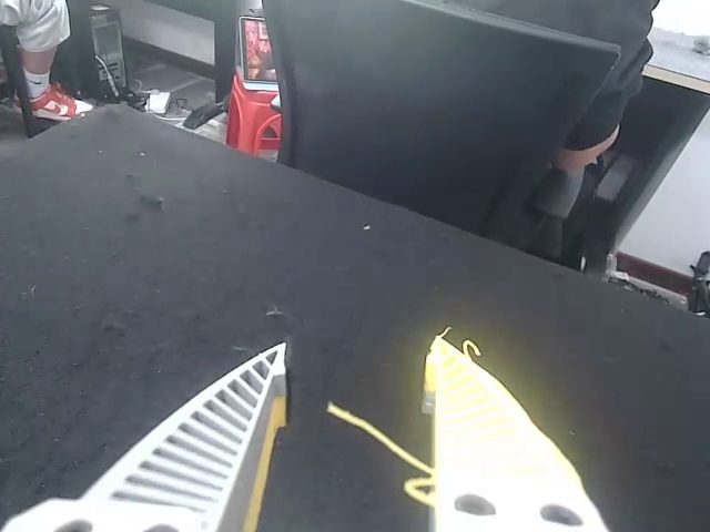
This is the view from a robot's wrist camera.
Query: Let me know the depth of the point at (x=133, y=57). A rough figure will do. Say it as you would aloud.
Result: Ten feet.
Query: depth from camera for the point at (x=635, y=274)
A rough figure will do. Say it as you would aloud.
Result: Six feet.
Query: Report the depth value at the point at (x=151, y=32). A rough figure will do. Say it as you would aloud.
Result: Nine feet.
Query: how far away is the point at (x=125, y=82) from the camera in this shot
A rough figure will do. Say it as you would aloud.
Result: Eight feet.
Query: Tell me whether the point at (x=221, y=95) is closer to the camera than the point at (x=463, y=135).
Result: Nope.
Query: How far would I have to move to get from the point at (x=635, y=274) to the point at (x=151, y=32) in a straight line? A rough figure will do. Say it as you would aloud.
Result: Nine feet.
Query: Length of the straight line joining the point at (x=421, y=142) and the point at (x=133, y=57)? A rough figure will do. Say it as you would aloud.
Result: Nine feet.
